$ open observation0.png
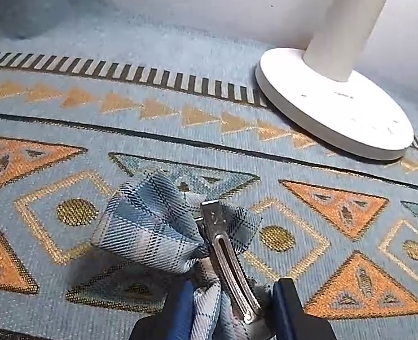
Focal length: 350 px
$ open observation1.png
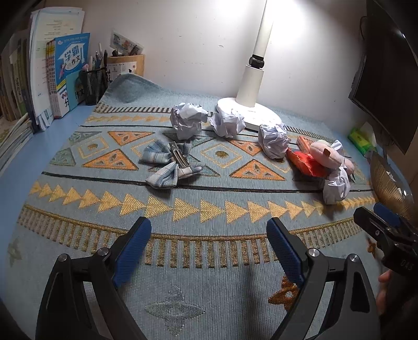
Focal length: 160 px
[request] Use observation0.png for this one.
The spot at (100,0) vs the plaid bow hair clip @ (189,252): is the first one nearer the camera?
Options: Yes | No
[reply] No
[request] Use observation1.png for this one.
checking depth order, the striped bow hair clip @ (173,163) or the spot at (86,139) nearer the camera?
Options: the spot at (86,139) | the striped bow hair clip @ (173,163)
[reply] the striped bow hair clip @ (173,163)
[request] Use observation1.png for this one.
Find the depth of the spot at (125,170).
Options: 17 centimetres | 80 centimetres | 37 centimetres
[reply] 17 centimetres
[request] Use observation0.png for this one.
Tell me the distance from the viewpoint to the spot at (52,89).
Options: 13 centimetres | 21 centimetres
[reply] 21 centimetres
